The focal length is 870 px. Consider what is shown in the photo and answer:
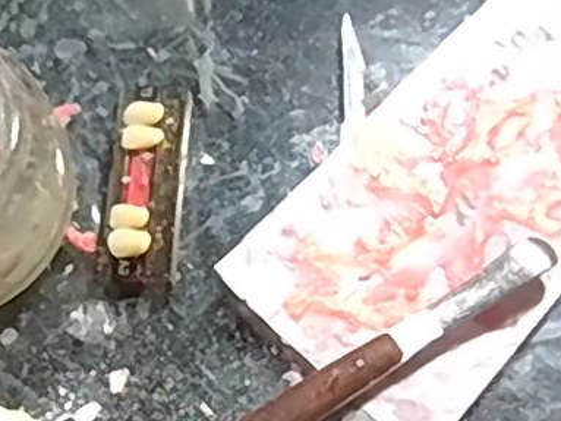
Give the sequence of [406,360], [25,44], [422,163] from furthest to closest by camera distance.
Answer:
[25,44], [422,163], [406,360]

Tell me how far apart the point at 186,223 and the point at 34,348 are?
0.05m

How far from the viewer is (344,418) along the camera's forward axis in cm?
22.5

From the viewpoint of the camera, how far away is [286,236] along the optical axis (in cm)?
24.2

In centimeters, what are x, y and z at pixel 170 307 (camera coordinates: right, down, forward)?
(-3.0, 2.7, 24.2)

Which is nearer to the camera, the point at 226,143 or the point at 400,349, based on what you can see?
the point at 400,349

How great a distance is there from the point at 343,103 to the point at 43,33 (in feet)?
0.32

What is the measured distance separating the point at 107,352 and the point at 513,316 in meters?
0.11

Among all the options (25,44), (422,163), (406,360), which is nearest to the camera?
(406,360)

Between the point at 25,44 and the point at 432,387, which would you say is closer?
the point at 432,387

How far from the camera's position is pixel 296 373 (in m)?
0.23

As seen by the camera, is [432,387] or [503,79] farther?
[503,79]

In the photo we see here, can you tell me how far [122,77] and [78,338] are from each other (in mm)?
84

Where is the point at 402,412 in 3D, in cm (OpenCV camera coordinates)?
(3.2, 5.3, 22.4)

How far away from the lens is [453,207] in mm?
247

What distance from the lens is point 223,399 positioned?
0.759ft

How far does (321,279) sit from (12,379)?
8.8 cm

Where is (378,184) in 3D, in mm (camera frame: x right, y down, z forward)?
(28, -8, 249)

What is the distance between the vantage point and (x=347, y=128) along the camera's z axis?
259mm

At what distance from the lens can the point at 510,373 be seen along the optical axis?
0.753 feet

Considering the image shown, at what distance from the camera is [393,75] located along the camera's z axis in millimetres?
269

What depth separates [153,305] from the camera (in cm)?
24.2
